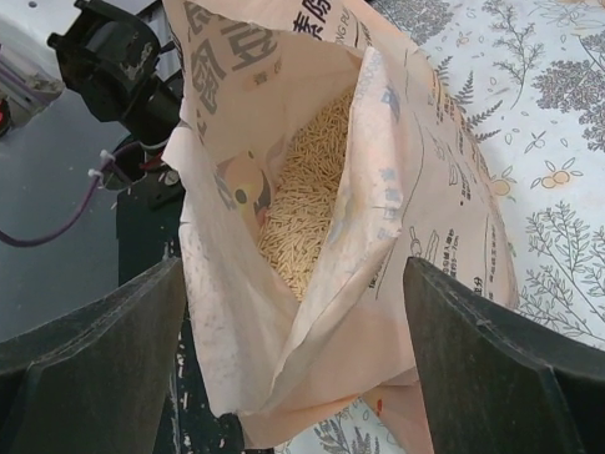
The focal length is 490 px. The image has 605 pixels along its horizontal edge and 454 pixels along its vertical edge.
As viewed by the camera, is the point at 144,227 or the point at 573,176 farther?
the point at 144,227

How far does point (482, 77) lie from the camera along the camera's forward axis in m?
0.38

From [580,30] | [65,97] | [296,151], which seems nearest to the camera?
[296,151]

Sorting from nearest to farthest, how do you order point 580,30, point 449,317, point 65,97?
1. point 449,317
2. point 580,30
3. point 65,97

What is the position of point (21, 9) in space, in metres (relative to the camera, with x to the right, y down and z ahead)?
(-0.241, -0.187, 0.407)

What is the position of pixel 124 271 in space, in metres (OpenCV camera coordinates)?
(-0.165, 0.041, 0.454)

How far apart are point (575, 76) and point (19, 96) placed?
766 mm

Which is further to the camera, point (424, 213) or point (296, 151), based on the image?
point (296, 151)

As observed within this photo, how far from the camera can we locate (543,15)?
383 millimetres

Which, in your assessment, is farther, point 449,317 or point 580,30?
point 580,30

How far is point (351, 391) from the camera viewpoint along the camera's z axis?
167mm

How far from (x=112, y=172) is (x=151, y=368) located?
1.588 ft

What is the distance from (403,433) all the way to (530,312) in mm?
98

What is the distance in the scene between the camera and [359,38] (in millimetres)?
182

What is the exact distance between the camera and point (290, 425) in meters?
0.15

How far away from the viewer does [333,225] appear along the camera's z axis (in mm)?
157

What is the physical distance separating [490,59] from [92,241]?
1.352 ft

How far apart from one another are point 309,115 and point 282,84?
0.04 meters

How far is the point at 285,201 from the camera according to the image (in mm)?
285

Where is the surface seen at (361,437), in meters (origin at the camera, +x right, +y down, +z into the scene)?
(0.033, 0.120, 0.284)

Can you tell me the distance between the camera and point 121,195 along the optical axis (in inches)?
20.47

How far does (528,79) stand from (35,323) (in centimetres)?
48.7

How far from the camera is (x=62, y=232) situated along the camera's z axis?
53.0 centimetres
